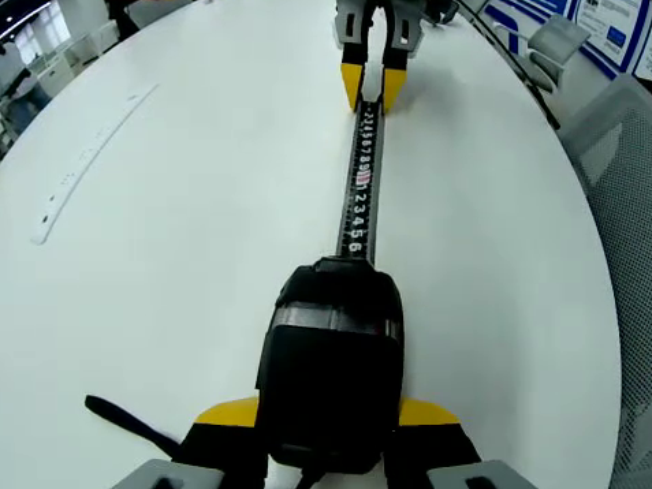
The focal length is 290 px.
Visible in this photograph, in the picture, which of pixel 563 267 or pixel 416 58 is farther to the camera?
pixel 416 58

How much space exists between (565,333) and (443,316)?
0.359ft

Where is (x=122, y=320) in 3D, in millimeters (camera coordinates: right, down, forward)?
(-153, 53, 171)

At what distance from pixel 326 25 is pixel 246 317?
57.7 centimetres

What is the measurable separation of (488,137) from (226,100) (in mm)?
303

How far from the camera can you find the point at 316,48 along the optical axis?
0.386 metres

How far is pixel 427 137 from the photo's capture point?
0.256 metres

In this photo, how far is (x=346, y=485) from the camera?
0.117 metres

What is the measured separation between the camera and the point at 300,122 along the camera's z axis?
10.63 inches

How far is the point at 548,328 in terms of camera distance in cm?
15.9

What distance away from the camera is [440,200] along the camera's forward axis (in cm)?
21.6

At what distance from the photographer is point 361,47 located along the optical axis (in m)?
0.227

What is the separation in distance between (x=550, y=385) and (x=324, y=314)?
183 mm

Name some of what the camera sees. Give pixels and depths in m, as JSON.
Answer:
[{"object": "case", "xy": [331, 359], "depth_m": 0.077}]

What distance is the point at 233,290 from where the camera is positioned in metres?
0.182

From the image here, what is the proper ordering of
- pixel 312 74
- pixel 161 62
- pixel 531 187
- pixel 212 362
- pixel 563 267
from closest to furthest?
pixel 212 362 → pixel 563 267 → pixel 531 187 → pixel 312 74 → pixel 161 62

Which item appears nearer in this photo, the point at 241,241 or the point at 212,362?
the point at 212,362

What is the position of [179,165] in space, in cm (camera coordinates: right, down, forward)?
(-14.1, -7.8, 24.8)
